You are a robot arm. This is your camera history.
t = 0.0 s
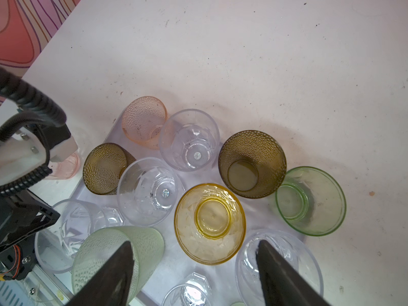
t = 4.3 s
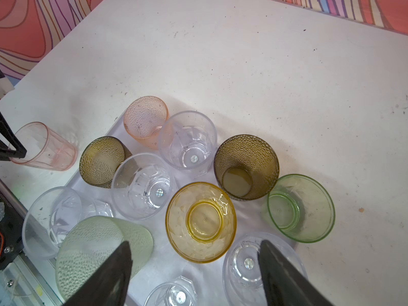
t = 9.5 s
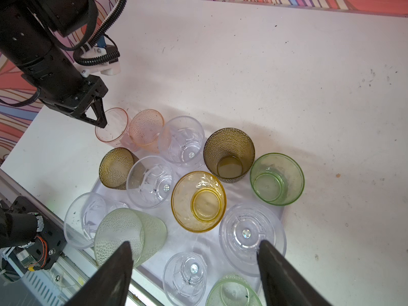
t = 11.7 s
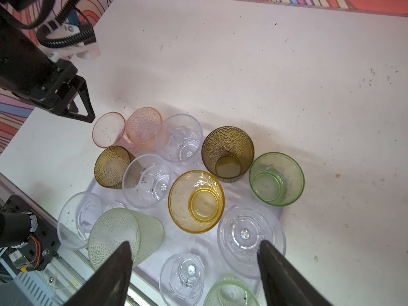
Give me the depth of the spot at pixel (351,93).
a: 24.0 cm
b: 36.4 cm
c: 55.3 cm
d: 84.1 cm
b
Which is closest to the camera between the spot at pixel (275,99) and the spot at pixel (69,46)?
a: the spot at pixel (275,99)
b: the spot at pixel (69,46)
b
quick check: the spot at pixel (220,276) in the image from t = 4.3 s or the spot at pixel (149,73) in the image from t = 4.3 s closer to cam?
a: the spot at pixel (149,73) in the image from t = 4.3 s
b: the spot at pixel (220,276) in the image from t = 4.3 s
b
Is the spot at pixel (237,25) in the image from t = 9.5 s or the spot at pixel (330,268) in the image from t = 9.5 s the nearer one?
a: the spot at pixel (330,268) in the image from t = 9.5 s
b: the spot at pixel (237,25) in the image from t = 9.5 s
a
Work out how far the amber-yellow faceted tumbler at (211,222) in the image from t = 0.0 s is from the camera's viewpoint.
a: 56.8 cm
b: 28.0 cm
b
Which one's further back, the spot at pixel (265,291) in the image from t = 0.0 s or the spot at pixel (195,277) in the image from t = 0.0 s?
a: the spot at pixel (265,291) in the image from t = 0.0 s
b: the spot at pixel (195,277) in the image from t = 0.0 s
b
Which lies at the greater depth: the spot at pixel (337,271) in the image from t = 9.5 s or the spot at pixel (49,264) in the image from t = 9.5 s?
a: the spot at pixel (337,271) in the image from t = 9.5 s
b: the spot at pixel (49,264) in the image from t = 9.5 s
b
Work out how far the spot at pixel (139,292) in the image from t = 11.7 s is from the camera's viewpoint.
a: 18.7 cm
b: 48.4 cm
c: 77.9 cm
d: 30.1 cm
d
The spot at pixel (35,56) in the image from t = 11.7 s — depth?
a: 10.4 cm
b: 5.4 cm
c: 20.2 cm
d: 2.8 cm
c
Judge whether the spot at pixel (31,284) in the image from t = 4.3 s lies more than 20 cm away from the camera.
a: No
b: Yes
b
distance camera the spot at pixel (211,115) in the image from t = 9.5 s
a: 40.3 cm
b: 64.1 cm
a
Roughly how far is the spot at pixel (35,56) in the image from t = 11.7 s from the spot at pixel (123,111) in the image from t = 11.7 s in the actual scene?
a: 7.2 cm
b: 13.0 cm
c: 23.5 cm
c
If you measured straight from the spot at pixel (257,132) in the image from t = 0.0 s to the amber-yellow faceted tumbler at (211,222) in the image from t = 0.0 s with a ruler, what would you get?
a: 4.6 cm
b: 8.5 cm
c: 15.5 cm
c
